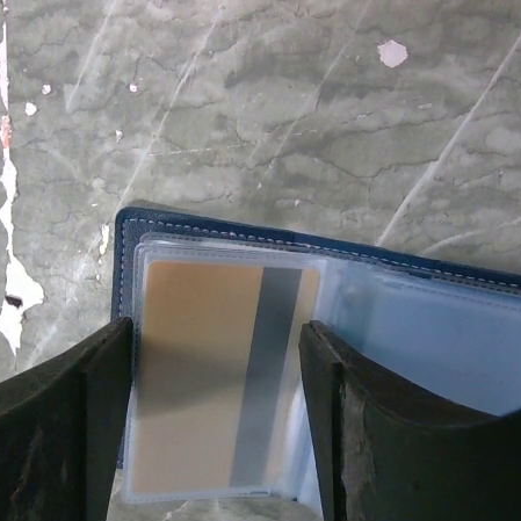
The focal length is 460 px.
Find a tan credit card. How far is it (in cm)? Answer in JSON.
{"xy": [218, 356], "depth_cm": 14.9}
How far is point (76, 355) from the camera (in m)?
0.11
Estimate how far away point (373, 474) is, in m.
0.08
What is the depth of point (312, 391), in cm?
12.6
